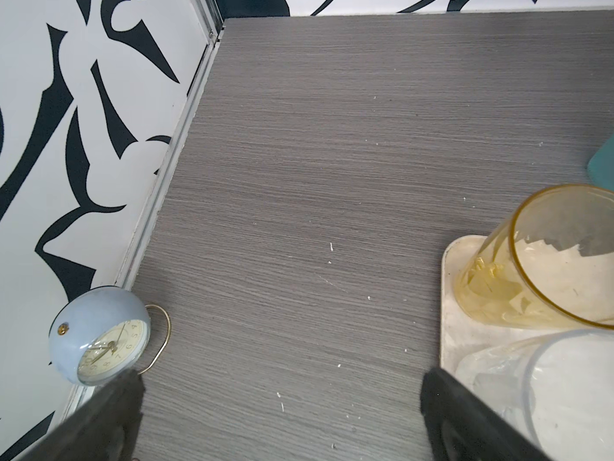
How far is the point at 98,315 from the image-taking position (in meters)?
0.252

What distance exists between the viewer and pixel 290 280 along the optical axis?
341mm

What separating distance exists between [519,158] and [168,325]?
1.478 ft

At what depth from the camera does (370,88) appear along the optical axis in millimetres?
426

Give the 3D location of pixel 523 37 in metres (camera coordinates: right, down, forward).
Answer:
(0.294, -0.249, 0.428)

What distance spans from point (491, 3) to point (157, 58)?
1.687 feet

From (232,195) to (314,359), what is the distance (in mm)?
216

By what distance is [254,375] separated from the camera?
31.0cm

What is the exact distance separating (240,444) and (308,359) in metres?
0.102

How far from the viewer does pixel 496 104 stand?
1.301ft

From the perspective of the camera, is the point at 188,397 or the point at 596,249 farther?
the point at 188,397

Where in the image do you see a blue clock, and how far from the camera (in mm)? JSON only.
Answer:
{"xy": [97, 336], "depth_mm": 248}

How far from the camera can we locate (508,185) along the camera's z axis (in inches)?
14.10

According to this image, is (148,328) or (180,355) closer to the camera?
(148,328)

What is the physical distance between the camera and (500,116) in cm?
39.0

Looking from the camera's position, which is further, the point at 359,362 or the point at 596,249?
the point at 359,362

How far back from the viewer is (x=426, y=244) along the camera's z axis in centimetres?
34.2

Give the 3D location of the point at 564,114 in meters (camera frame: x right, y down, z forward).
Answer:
(0.307, -0.132, 0.383)
